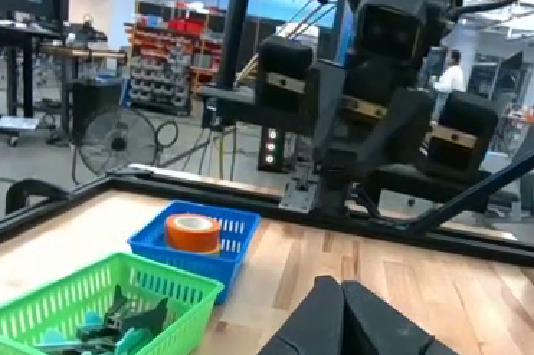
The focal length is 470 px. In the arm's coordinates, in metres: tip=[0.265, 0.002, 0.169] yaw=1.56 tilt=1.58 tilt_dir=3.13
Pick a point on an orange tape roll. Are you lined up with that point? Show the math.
Orange tape roll: at (192, 230)
Spot straight below the gripper: below the picture
Gap right in the picture ≈ -0.107 m
Gap up in the picture ≈ 0.391 m
Picture right, in the arm's axes = (cos(yaw), sin(yaw)) = (cos(1.56), sin(1.56)) = (0.011, 1.000)
Picture up, in the arm's axes = (-sin(yaw), cos(yaw)) = (-1.000, 0.011)
Move = gap right × picture right + gap up × picture up = -0.107 × (0.011, 1.000) + 0.391 × (-1.000, 0.011) = (-0.392, -0.103) m
Target = tip + move = (0.265, 0.002) + (-0.392, -0.103) = (-0.127, -0.101) m
Distance to move = √((-0.392)² + (-0.103)²) = 0.405 m
Lined up (within 0.02 m)? 0.405 ≥ 0.02, so no
